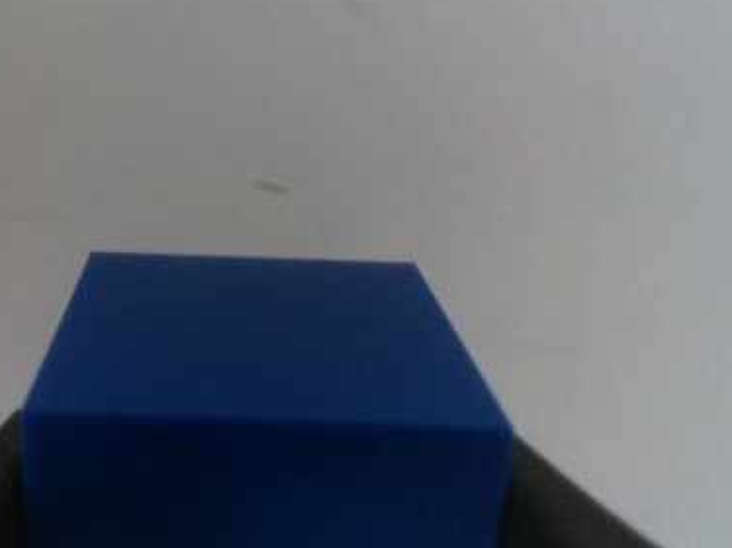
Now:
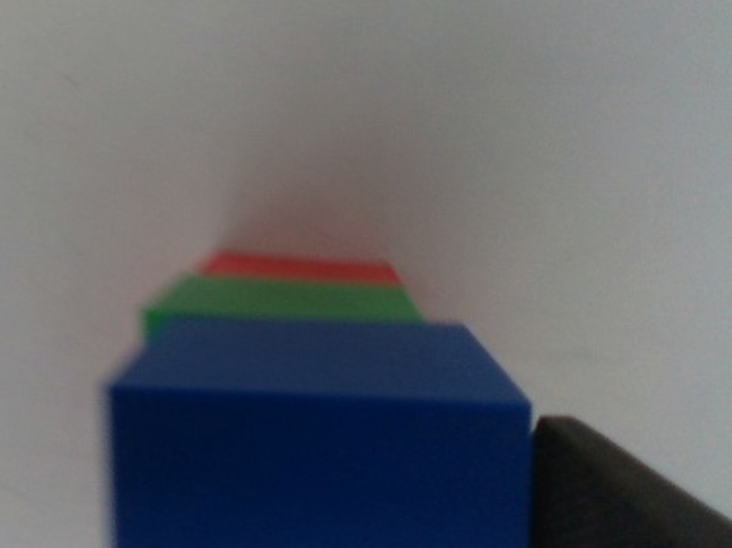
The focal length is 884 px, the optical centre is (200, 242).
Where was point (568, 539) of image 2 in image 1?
on the gripper
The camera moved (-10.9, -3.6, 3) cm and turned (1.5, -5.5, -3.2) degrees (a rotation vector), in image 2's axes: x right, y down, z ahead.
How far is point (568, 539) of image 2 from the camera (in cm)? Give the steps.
Same point in image 1: it moves with the camera, so can't triangulate
Estimated depth ≈ 10.3 cm
